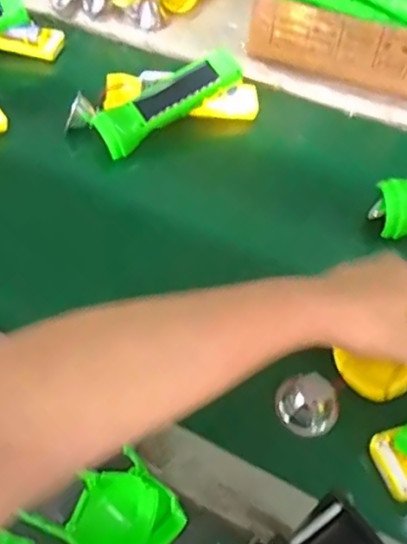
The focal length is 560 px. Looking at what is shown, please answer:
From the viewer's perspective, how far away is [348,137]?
0.86 meters

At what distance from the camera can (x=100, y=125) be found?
0.56 metres

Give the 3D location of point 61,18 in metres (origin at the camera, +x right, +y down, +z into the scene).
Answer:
(-0.187, -0.334, 0.725)

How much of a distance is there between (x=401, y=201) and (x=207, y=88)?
0.729 feet

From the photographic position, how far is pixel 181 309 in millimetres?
287

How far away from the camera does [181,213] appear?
0.61 meters

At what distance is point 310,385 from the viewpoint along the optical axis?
403mm

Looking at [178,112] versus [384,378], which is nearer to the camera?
[384,378]

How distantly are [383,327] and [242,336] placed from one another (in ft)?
0.35

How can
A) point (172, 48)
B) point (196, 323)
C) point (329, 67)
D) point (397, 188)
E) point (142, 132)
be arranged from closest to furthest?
point (196, 323)
point (397, 188)
point (142, 132)
point (329, 67)
point (172, 48)

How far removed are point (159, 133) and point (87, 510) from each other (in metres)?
0.38

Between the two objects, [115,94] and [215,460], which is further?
[115,94]

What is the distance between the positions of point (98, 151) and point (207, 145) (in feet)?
0.38

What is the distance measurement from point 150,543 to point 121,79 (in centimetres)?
46.3

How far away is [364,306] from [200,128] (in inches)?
12.48

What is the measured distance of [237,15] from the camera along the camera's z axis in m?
0.75

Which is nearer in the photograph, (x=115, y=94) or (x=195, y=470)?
(x=195, y=470)

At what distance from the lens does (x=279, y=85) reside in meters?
0.65

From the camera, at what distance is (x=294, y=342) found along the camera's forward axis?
1.099ft

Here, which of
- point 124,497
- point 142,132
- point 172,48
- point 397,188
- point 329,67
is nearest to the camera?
point 124,497

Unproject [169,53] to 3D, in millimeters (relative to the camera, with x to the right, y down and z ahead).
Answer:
(-44, -279, 715)

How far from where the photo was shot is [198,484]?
382mm

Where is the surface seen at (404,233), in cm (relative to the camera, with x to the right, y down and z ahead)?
(17.7, -3.5, 51.5)
